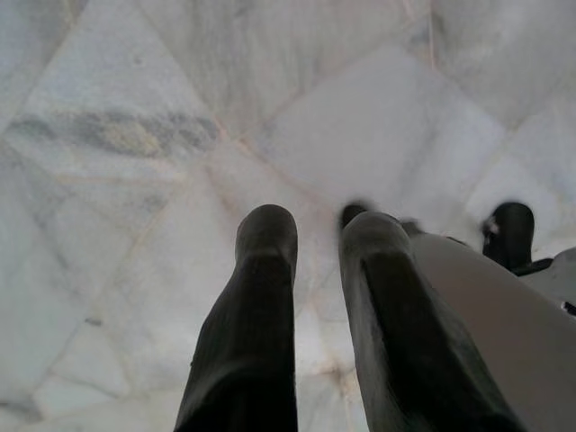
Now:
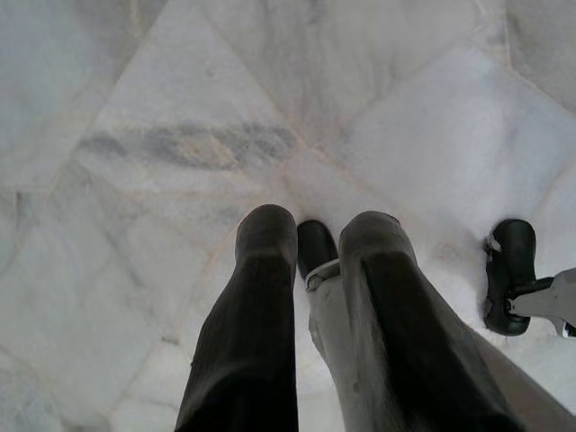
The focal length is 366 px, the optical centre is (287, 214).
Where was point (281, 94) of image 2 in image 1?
[206, 85]
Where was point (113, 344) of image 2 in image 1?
[40, 323]
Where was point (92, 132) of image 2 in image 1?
[22, 114]
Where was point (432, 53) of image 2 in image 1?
[357, 49]
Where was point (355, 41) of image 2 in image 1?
[281, 35]
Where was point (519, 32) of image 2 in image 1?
[444, 33]
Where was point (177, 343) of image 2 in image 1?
[100, 324]
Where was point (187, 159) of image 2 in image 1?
[114, 145]
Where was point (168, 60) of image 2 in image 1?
[98, 46]
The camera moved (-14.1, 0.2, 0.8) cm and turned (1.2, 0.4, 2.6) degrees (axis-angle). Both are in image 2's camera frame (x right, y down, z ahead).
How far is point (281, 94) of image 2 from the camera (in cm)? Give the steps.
Match in image 1: (206, 85)
Lens distortion: small
Corrected for the turn = (206, 85) rotated by (-1.2, -0.4, -2.6) degrees = (198, 97)
Shift in x = 198 - 281 = -83 px
Pixels from centre = 198 - 287 = -89 px
Depth = (focal length * move right - pixels from centre * move ahead) / shift = (366 * (-14.1) - (-89) * 0.8) / (-83) = (-5160.6 - (-71.2)) / (-83) = -5089.4 / (-83) = 61.3 cm
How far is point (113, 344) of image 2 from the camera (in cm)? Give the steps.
Match in image 1: (40, 323)
Lens distortion: small
Corrected for the turn = (40, 323) rotated by (-1.2, -0.4, -2.6) degrees = (40, 343)
Shift in x = 40 - 113 = -73 px
Pixels from centre = 40 - 287 = -247 px
Depth = (focal length * move right - pixels from centre * move ahead) / shift = (366 * (-14.1) - (-247) * 0.8) / (-73) = (-5160.6 - (-197.6)) / (-73) = -4963 / (-73) = 68.0 cm
